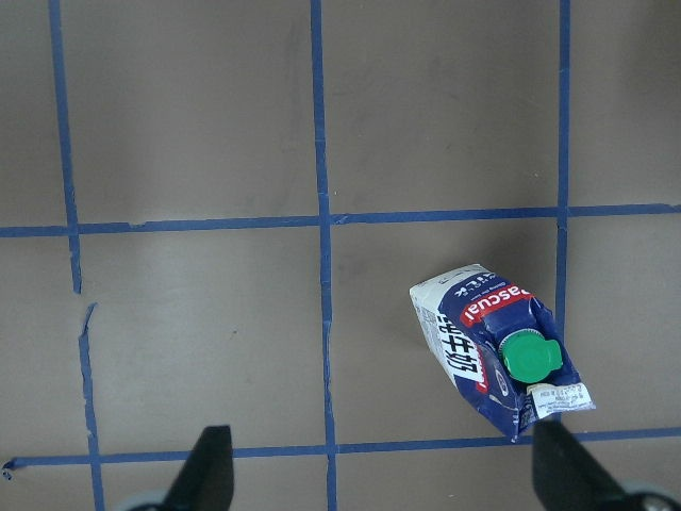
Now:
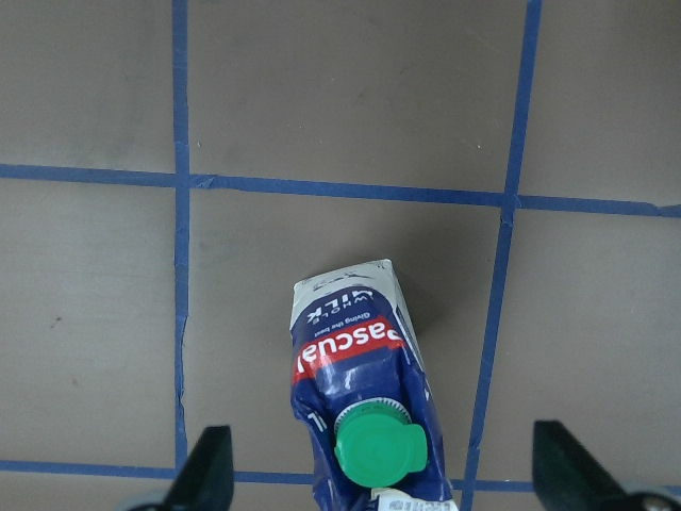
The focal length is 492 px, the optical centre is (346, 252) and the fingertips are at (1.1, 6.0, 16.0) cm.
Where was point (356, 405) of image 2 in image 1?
[511, 334]
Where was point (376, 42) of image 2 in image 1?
[456, 110]
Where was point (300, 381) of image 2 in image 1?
[473, 324]
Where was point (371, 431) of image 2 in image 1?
[525, 347]
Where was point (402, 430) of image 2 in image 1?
[544, 344]
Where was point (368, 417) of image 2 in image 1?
[522, 339]
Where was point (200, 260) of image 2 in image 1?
[339, 277]
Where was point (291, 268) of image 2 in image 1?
[405, 278]
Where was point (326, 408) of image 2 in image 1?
[493, 338]
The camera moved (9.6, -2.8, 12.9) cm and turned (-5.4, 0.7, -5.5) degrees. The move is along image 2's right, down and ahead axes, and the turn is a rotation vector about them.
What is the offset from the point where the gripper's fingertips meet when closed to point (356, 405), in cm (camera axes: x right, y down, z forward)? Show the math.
Match in image 1: (511, 334)
Lens distortion: small
Without the rotation = (511, 334) rotated by (5.4, -0.7, 5.5) degrees = (496, 302)
Parallax in x = 496 - 356 = 140 px
Pixels from centre = 496 - 346 = 150 px
Depth = (focal length * move right - pixels from centre * move ahead) / parallax = (492 * 9.6 - 150 * 12.9) / 140 = (4723.2 - 1935) / 140 = 2788.2 / 140 = 19.9 cm
Right of the camera = (x - centre x) * depth / focal length = (356 - 346) * 19.9 / 492 = 0.4 cm
Down from the camera = (y - centre y) * depth / focal length = (405 - 252) * 19.9 / 492 = 6.2 cm
Offset = (right, down, depth) - fingertips = (0.4, 6.2, 19.9) - (1.1, 6.0, 16.0) = (-0.7, 0.2, 3.9) cm
Would closing now pinch that exact spot? no
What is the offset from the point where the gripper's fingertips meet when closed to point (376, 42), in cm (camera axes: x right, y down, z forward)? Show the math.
Match in image 1: (456, 110)
Lens distortion: small
Without the rotation = (456, 110) rotated by (5.4, -0.7, 5.5) degrees = (469, 70)
Parallax in x = 469 - 376 = 93 px
Pixels from centre = 469 - 346 = 123 px
Depth = (focal length * move right - pixels from centre * move ahead) / parallax = (492 * 9.6 - 123 * 12.9) / 93 = (4723.2 - 1586.7) / 93 = 3136.5 / 93 = 33.7 cm
Right of the camera = (x - centre x) * depth / focal length = (376 - 346) * 33.7 / 492 = 2.1 cm
Down from the camera = (y - centre y) * depth / focal length = (42 - 252) * 33.7 / 492 = -14.4 cm
Offset = (right, down, depth) - fingertips = (2.1, -14.4, 33.7) - (1.1, 6.0, 16.0) = (1.0, -20.4, 17.7) cm
Would closing now pinch that exact spot? no
